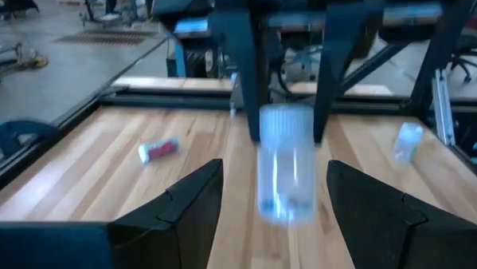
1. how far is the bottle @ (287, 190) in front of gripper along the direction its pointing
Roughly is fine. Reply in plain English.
The bottle @ (287, 190) is 1 in ahead.
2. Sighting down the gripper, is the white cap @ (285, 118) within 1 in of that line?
Yes
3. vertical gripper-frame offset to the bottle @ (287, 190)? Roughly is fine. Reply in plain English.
I'd say 1 in down.
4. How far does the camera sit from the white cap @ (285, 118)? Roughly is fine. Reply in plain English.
Roughly 5 in.
